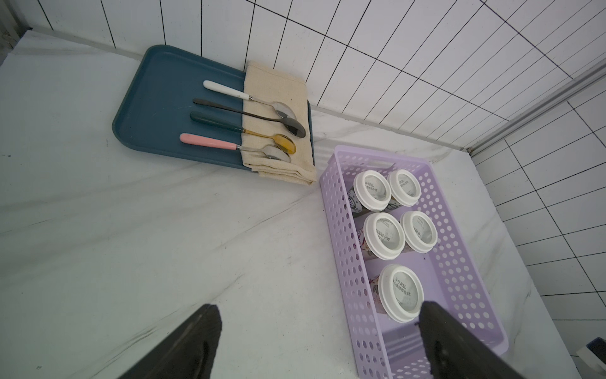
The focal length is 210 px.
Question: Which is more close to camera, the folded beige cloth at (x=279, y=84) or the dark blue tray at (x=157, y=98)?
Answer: The dark blue tray.

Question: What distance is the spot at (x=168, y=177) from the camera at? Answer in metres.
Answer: Roughly 0.308 metres.

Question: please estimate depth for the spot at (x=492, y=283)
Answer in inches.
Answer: Roughly 21.1 inches.

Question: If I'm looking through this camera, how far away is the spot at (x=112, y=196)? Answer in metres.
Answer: Roughly 0.269 metres.

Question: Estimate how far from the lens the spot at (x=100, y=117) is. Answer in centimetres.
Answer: Roughly 30.5 centimetres.

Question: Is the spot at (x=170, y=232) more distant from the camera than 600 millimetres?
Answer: No.

